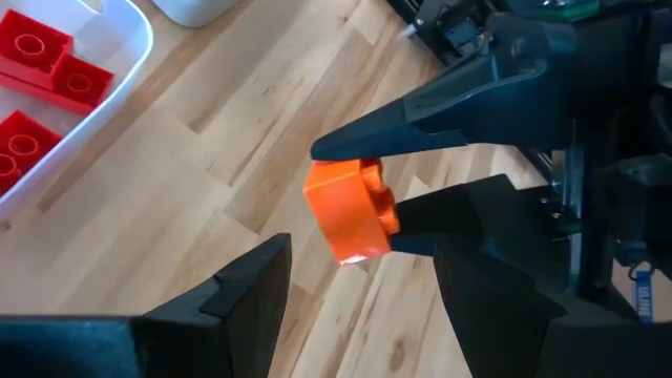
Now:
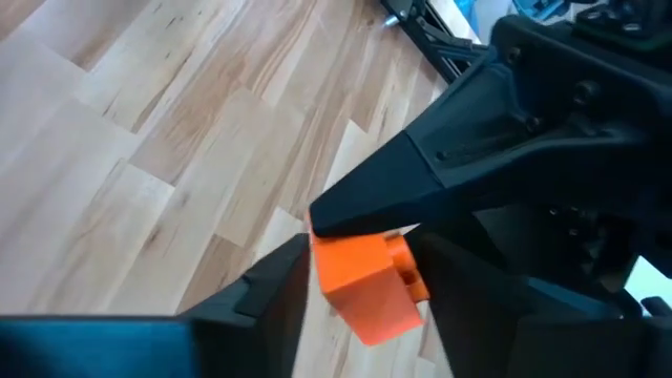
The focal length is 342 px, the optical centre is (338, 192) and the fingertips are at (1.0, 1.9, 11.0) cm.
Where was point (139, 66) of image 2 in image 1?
[237, 129]
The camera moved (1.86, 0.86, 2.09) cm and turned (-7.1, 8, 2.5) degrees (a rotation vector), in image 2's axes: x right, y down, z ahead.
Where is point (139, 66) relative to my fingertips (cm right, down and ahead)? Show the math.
Same point in image 1: (237, 129)
Lens distortion: small, but the parallax is too slight for a reliable depth
Depth ≈ 25.6 cm
Right of the camera ≈ -15.1 cm
Down from the camera ≈ -9.5 cm
From the fingertips = (right, down, depth) - fingertips = (-15.1, -9.5, 25.6) - (1.0, 1.9, 11.0) = (-16.1, -11.4, 14.6) cm
Is that point where the fingertips would close? no
